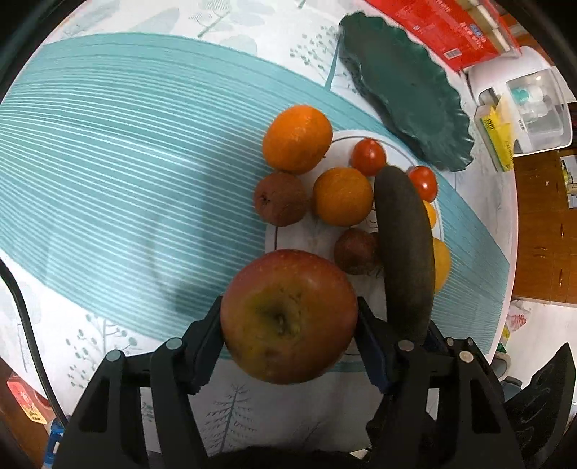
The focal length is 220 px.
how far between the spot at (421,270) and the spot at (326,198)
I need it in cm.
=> 6.7
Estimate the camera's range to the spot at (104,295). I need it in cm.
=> 10.6
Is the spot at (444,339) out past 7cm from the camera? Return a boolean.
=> True
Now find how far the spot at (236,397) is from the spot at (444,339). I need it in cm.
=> 15.9
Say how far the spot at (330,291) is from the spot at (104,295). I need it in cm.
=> 13.9
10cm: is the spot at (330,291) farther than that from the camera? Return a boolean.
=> False
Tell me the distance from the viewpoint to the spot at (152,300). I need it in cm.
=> 11.8
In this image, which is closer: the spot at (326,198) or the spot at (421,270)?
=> spot at (421,270)
